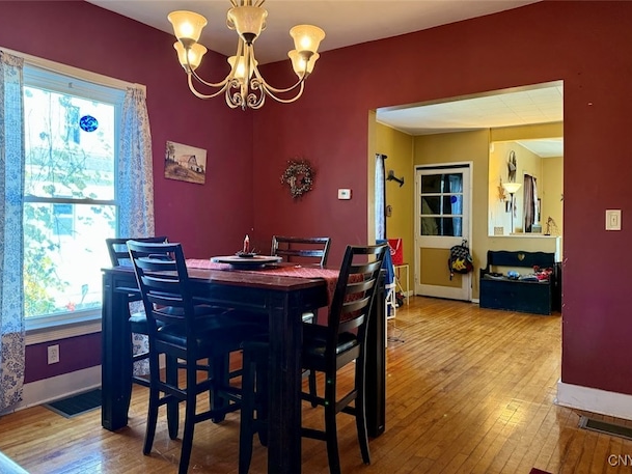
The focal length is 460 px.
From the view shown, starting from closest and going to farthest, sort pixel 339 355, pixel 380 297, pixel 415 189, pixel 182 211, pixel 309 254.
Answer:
pixel 339 355 < pixel 380 297 < pixel 309 254 < pixel 182 211 < pixel 415 189

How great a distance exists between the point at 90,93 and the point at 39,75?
342 millimetres

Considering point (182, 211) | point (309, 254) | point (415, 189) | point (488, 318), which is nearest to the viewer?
point (309, 254)

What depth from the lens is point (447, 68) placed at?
11.3ft

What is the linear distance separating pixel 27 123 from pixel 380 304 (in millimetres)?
2457

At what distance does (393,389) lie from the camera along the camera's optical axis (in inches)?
125

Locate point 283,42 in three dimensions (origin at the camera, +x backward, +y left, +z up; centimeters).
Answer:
(-388, 27, 165)

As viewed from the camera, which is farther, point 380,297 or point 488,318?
point 488,318

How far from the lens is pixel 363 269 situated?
2.00 metres

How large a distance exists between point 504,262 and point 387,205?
1.81 metres

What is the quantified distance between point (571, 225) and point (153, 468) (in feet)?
9.19

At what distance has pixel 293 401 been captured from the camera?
6.11 ft

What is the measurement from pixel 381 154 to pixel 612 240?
381cm

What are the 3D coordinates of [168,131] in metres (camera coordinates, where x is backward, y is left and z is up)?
(-3.73, 1.20, 0.86)

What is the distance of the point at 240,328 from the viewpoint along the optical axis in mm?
2255

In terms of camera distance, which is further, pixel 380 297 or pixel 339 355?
pixel 380 297

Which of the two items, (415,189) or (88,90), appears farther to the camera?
(415,189)

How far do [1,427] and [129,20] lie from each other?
9.27ft

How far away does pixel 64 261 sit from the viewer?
314cm

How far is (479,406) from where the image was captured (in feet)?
9.45

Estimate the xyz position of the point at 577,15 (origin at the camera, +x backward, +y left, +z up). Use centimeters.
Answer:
(-292, -168, 142)

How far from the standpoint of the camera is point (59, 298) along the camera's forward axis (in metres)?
3.12

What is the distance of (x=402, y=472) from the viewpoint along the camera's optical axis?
6.93 ft
